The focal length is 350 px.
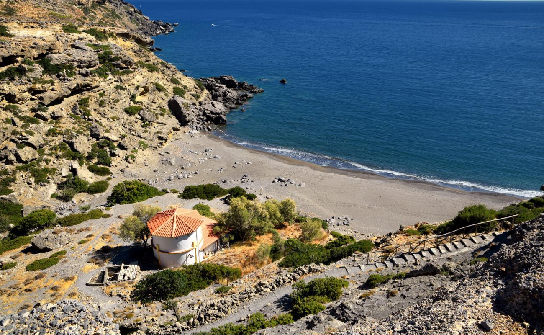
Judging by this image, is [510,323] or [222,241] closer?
[510,323]

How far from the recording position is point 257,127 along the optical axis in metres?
68.2

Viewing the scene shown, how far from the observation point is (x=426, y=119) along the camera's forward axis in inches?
2648

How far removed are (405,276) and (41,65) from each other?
162ft

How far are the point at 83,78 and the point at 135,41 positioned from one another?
24382 millimetres

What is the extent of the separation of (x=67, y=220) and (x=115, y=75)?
95.4ft

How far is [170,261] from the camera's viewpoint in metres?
28.0

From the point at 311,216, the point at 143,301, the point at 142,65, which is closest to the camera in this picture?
the point at 143,301

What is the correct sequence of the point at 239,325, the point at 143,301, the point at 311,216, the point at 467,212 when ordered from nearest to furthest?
the point at 239,325
the point at 143,301
the point at 467,212
the point at 311,216

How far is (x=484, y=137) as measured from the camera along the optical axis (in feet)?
195

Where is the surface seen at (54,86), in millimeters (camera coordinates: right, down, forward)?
(-28252, -10523, 45562)

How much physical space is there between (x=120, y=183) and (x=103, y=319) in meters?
22.5

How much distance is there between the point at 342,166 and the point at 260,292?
3512cm

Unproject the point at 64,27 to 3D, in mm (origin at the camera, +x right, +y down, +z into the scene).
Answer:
(-32639, -22100, 55188)

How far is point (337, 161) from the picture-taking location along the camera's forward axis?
5609 centimetres

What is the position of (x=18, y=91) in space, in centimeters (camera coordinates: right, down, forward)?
(-3047, -918, 4216)

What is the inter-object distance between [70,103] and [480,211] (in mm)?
50008

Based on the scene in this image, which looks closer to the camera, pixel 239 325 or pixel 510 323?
pixel 510 323

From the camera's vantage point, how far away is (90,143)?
1811 inches

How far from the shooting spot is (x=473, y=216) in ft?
92.3

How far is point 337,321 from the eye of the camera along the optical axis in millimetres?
17109

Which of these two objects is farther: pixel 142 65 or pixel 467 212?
pixel 142 65

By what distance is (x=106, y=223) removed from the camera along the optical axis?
3462 centimetres
